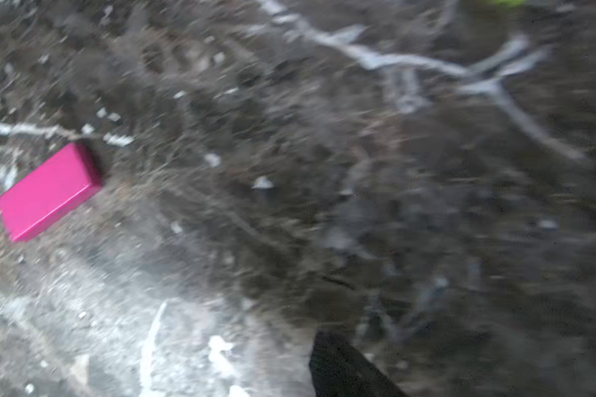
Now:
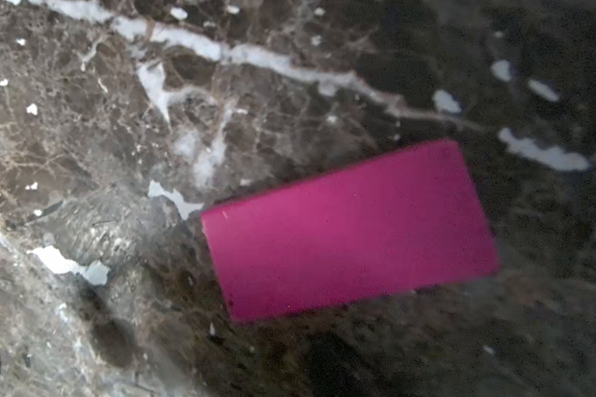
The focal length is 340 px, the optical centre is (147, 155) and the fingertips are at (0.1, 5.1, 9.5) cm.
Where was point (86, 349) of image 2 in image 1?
out of view
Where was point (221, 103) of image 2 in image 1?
[12, 151]
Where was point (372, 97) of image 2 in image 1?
[63, 134]
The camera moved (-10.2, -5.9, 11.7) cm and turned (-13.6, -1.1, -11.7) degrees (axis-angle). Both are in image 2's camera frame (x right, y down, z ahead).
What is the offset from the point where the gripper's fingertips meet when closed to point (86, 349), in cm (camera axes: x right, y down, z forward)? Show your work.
Match in image 1: out of view, so can't triangulate
Depth: about 12.1 cm
Right of the camera: about -2.2 cm
Down from the camera: about 6.4 cm
Offset = (right, down, depth) - fingertips = (-2.2, 6.4, 12.1) - (0.1, 5.1, 9.5) = (-2.3, 1.3, 2.6) cm
If I closed now, would that point be between the fingertips? no
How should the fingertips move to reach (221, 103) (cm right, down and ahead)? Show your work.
Match in image 1: (12, 151)
Lens distortion: small
With the camera's turn undone = (12, 151) rotated by (13.6, 1.1, 11.7) degrees = (26, 41)
Parallax in x = 26 - 221 = -195 px
Pixels from centre = 26 - 147 = -121 px
Depth = (focal length * move right - pixels from centre * move ahead) / parallax = (340 * (-10.2) - (-121) * 11.7) / (-195) = (-3468 - (-1415.7)) / (-195) = -2052.3 / (-195) = 10.5 cm
Right of the camera = (x - centre x) * depth / focal length = (221 - 147) * 10.5 / 340 = 2.3 cm
Down from the camera = (y - centre y) * depth / focal length = (103 - 155) * 10.5 / 340 = -1.6 cm
Offset = (right, down, depth) - fingertips = (2.3, -1.6, 10.5) - (0.1, 5.1, 9.5) = (2.2, -6.7, 1.0) cm
If I closed now, would that point be between the fingertips? no
